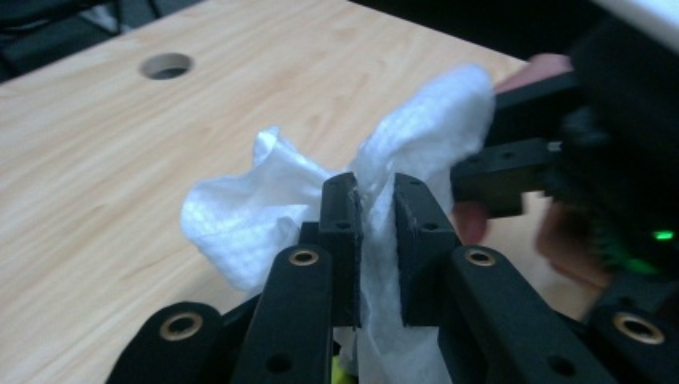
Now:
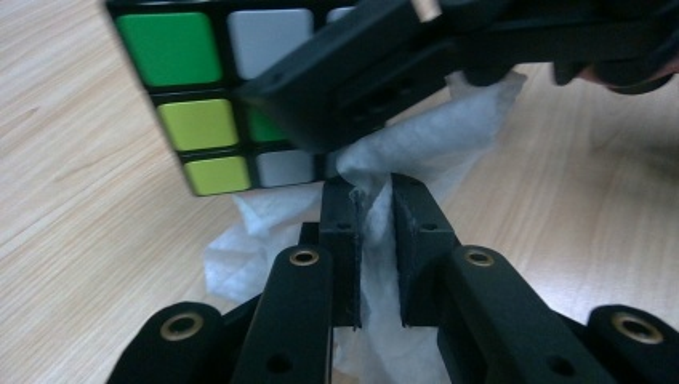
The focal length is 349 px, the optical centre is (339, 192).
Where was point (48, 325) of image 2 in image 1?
out of view
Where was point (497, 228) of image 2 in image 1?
hidden
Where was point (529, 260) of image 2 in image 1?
hidden
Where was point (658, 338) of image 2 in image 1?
on the gripper
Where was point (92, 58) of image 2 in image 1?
[149, 158]
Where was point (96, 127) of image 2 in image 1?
[157, 227]
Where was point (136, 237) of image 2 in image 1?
hidden
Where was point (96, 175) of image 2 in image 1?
[160, 274]
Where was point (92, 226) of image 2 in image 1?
hidden
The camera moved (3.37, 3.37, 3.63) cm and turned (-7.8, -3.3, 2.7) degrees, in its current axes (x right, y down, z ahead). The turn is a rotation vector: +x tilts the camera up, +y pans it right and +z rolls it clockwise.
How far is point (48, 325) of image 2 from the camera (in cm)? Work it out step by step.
In image 1: out of view, so can't triangulate
Depth by eye ≈ 14.0 cm
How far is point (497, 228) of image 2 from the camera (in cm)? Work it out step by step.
In image 1: hidden, so can't triangulate
Depth by eye ≈ 15.8 cm
